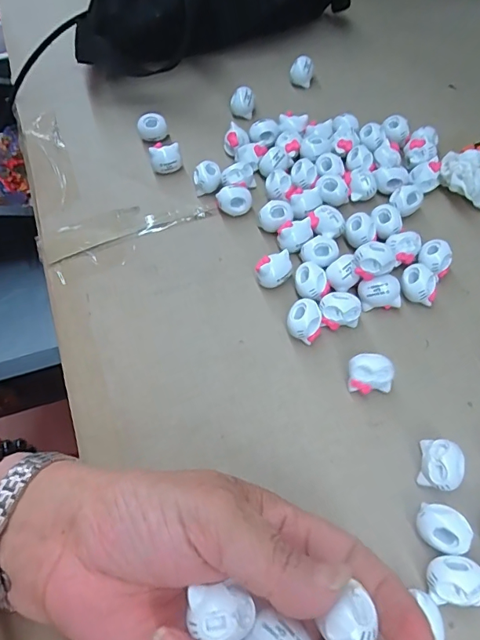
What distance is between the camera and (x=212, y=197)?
35.4 centimetres

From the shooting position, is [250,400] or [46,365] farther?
[46,365]

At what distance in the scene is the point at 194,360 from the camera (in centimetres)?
28.9

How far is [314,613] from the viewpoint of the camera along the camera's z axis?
0.160 metres

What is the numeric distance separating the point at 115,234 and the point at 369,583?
27.8cm

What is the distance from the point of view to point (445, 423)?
267mm

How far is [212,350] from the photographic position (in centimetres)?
29.1

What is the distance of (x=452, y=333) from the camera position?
0.295 m

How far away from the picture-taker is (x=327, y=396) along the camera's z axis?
0.899ft

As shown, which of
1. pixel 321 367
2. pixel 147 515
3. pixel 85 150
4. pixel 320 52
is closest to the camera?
pixel 147 515

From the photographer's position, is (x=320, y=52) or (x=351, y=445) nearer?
(x=351, y=445)

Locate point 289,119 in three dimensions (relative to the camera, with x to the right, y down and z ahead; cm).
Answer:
(4.2, -17.0, 38.3)

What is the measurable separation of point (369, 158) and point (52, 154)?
0.272 m

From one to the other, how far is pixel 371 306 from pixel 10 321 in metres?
0.505

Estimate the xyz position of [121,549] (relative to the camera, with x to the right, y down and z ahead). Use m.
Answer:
(-0.043, 0.084, 0.165)

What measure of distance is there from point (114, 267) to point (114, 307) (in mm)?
36

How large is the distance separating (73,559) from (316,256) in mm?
222

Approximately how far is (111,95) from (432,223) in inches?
12.68

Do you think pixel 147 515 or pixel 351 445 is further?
pixel 351 445

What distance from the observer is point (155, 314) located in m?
0.305

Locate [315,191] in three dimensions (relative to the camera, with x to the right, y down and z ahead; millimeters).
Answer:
(56, -95, 334)

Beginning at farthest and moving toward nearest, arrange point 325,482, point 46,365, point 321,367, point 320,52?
point 320,52
point 46,365
point 321,367
point 325,482

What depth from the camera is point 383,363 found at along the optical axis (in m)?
0.263
